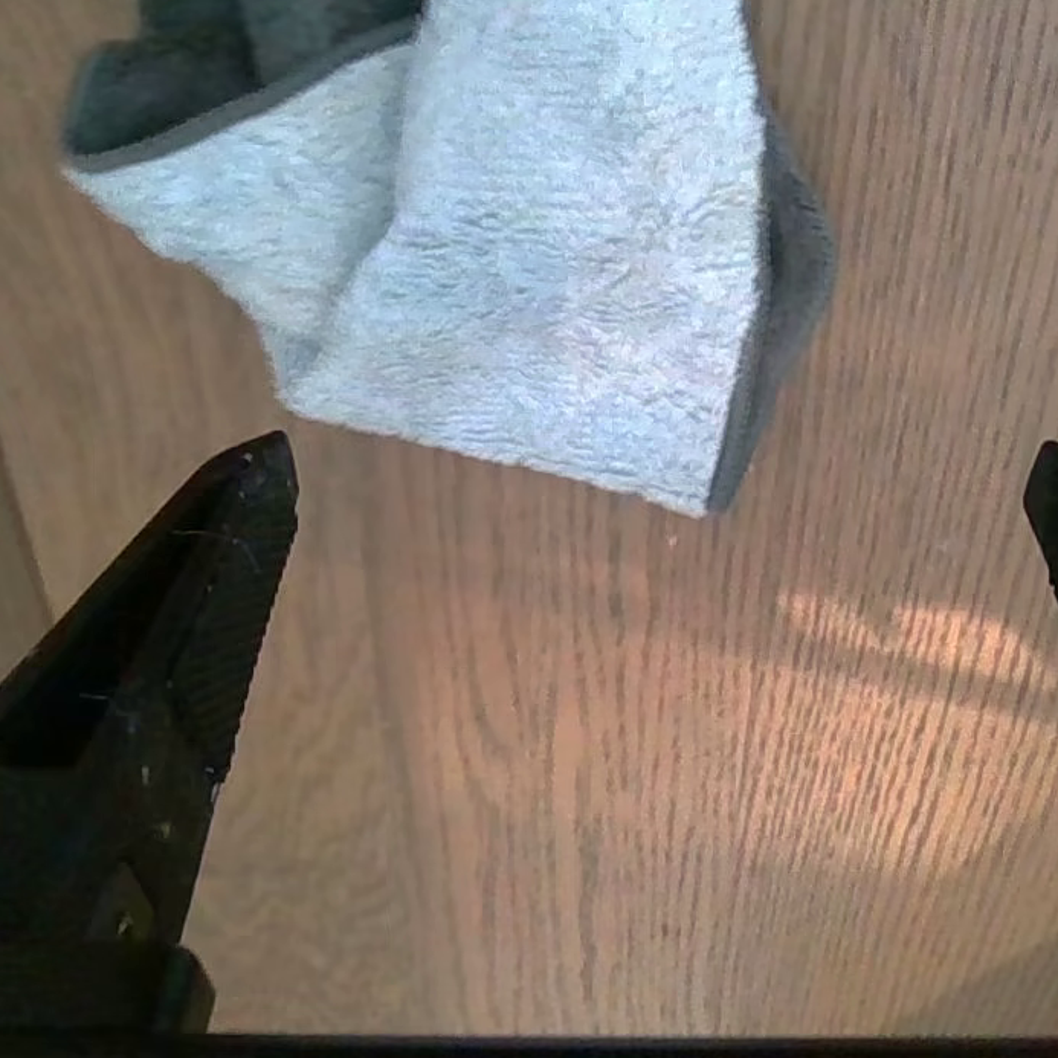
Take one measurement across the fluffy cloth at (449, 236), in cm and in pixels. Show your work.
Real size ≈ 15.9 cm
Edges: (141, 236), (828, 236)
Size in the image = 828 - 141 = 687 px
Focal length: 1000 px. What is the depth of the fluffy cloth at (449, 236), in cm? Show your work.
Distance = focal length · real size / size in the image = 1000 · 15.9 / 687 = 23.1 cm
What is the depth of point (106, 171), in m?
0.207
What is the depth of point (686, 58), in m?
0.208
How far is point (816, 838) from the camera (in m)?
0.348
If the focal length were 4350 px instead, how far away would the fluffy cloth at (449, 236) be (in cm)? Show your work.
Distance = focal length · real size / size in the image = 4350 · 15.9 / 687 = 100.7 cm
